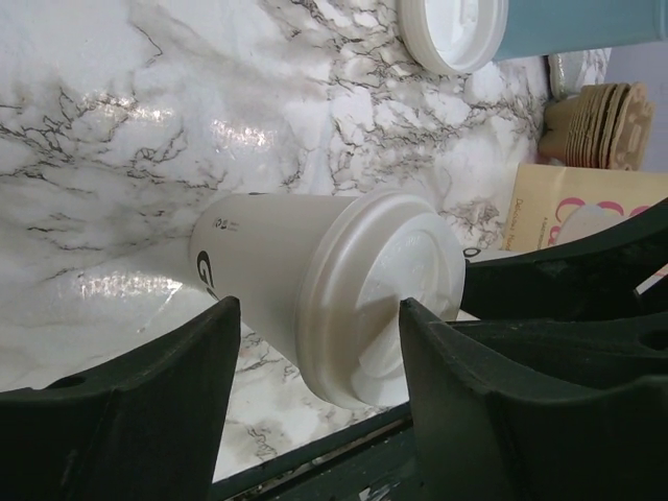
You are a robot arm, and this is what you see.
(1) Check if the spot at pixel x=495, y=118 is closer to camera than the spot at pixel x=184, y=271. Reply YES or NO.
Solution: NO.
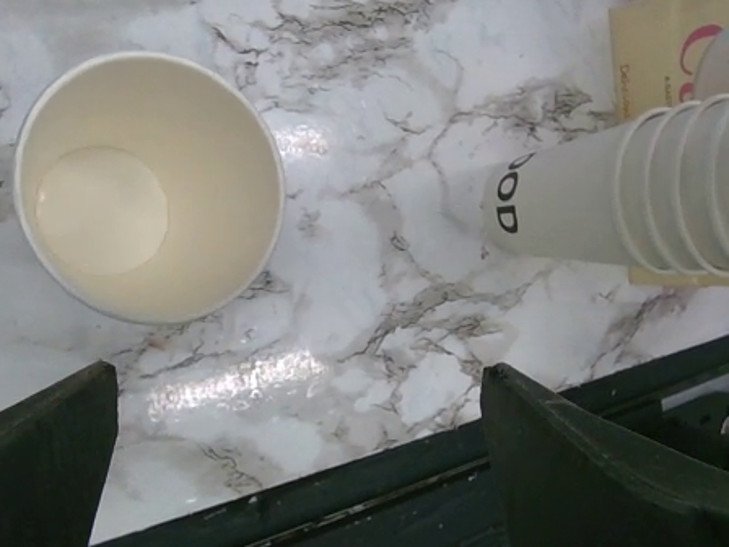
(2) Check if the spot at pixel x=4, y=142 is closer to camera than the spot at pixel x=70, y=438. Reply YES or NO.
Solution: NO.
